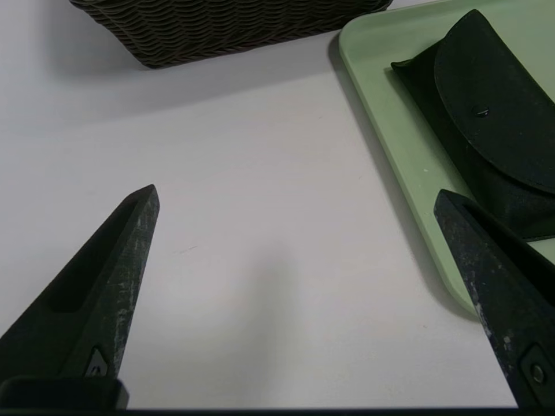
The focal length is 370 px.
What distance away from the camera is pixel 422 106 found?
0.919ft

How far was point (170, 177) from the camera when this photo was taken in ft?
0.889

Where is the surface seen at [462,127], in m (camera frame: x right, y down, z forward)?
(0.120, -0.052, 0.245)

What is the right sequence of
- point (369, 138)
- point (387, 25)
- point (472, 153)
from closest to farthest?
1. point (472, 153)
2. point (369, 138)
3. point (387, 25)

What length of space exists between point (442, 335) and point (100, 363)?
0.197 meters

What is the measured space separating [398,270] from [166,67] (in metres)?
0.254

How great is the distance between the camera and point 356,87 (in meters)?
0.295

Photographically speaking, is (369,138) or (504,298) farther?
(369,138)

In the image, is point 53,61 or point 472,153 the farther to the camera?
point 53,61

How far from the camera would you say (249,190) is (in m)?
0.264

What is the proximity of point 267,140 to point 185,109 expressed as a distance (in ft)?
0.248

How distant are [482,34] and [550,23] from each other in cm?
11.5

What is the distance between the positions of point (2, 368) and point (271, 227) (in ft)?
0.641

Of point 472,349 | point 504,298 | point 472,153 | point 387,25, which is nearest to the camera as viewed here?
point 504,298

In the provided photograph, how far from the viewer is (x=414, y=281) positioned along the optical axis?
230 mm

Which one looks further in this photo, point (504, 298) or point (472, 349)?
point (472, 349)

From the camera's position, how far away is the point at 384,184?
10.34 inches

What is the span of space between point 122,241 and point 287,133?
8.34 inches

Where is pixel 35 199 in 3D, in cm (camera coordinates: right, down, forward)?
(-17.8, -0.7, 26.7)

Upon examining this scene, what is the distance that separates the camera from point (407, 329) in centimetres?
21.7

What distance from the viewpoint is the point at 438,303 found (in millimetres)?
223

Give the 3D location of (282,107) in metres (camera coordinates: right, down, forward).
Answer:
(0.004, -0.081, 0.299)

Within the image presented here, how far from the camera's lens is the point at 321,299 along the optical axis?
227mm
